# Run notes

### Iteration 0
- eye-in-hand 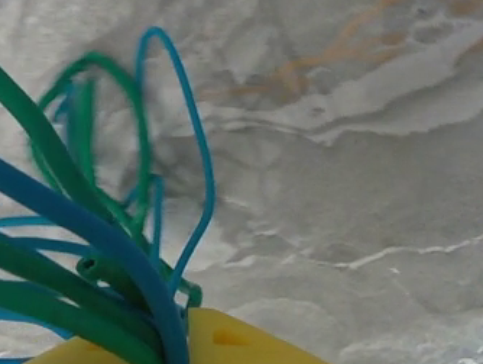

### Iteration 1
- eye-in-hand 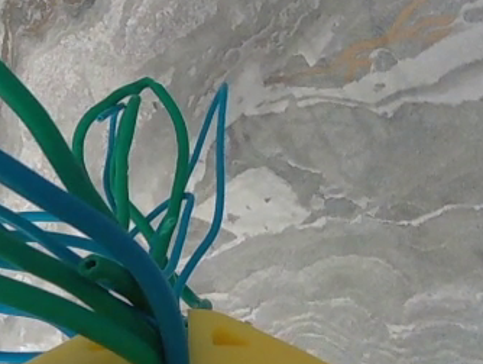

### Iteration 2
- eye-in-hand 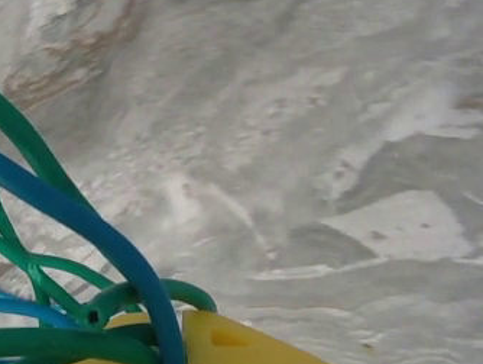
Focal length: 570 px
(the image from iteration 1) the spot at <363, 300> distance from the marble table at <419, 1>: 7.9 cm
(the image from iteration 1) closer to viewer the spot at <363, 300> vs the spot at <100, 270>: The spot at <100, 270>
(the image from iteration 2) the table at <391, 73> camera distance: 16.2 cm
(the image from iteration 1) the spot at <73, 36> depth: 18.6 cm
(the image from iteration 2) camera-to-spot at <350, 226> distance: 17.2 cm
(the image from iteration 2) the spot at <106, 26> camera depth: 19.2 cm
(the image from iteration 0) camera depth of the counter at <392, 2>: 11.6 cm
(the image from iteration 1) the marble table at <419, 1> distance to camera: 13.9 cm
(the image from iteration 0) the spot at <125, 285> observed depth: 7.2 cm
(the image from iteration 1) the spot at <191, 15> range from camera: 16.5 cm
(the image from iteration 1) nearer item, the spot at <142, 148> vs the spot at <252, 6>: The spot at <252, 6>
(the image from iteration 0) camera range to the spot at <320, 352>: 14.0 cm
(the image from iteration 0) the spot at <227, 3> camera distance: 12.6 cm
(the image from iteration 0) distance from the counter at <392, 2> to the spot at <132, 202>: 7.8 cm
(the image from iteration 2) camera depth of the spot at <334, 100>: 16.8 cm
